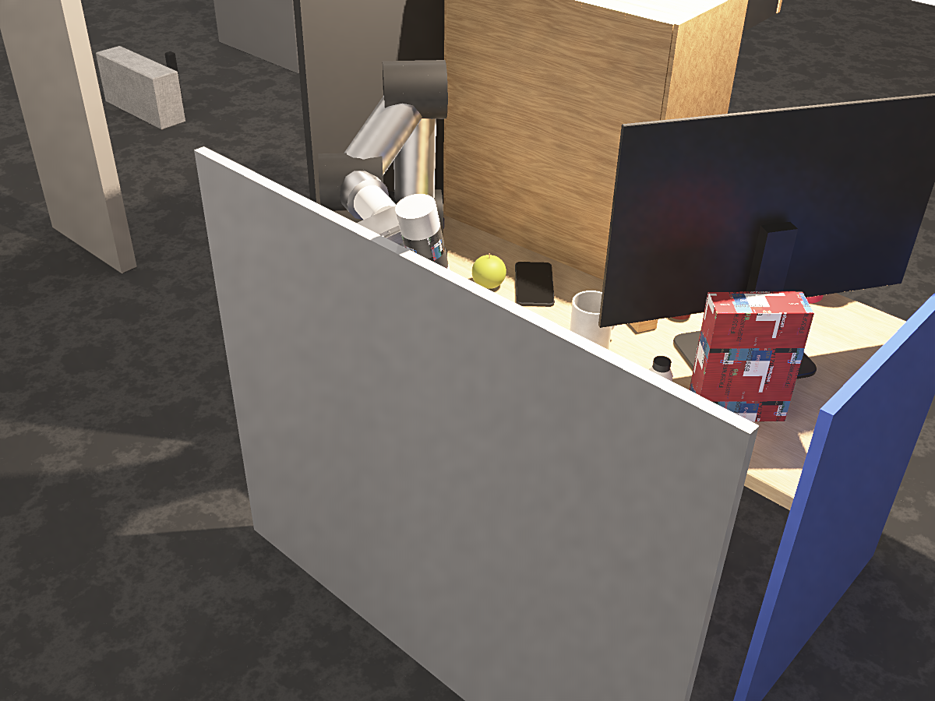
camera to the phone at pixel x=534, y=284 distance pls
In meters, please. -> approximately 1.98 m
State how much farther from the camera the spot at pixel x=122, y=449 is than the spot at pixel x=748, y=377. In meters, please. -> approximately 0.86 m
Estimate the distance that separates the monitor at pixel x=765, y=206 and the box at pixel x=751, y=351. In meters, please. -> approximately 0.24 m
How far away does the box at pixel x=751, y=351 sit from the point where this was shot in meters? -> approximately 1.58 m
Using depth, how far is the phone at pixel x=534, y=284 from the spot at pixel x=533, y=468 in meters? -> approximately 0.62 m
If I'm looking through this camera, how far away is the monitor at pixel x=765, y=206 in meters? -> approximately 1.62 m
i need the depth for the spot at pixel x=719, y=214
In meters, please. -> approximately 1.60 m
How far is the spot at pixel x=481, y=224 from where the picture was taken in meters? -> approximately 2.16 m
